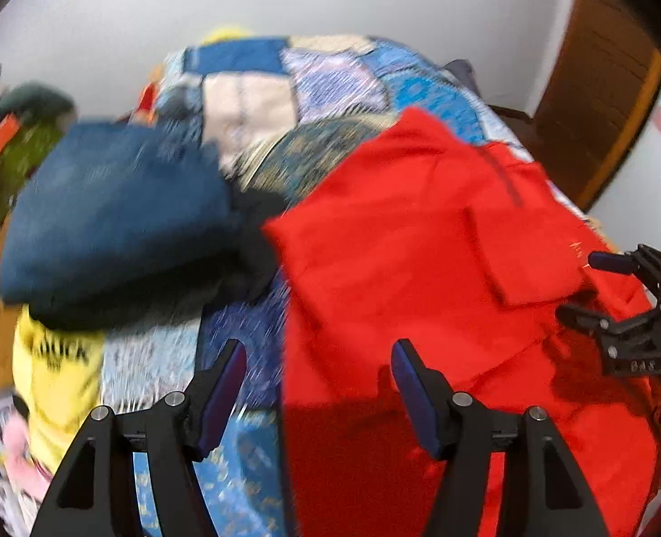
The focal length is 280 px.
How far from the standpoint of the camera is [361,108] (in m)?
0.360

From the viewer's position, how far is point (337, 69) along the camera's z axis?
46.6 centimetres

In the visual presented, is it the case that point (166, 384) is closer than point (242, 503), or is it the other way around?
point (242, 503)

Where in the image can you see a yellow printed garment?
(58, 367)

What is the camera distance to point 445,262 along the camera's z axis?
224 millimetres

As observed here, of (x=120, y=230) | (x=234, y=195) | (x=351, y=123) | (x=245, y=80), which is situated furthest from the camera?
(x=245, y=80)

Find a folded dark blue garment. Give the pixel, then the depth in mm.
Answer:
[116, 209], 154 mm

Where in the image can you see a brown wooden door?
(598, 88)

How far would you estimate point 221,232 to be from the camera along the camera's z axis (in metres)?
0.195

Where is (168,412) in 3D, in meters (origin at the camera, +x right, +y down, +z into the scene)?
(-0.047, 0.042, 0.062)

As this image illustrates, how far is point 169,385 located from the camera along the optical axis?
0.199 meters

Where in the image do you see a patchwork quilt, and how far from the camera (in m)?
(247, 101), 0.380 m

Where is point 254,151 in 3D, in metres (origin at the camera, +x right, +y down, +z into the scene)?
(-0.099, -0.154, 0.330)

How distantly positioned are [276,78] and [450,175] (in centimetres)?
36.4

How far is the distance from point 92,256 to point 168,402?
144mm

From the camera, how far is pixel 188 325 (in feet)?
0.816

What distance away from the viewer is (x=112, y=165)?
0.649 feet

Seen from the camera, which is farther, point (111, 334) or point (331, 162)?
point (331, 162)

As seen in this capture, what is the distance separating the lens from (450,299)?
204 mm

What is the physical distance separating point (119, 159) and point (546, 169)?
195.7 centimetres

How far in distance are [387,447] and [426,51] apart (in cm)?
166.8
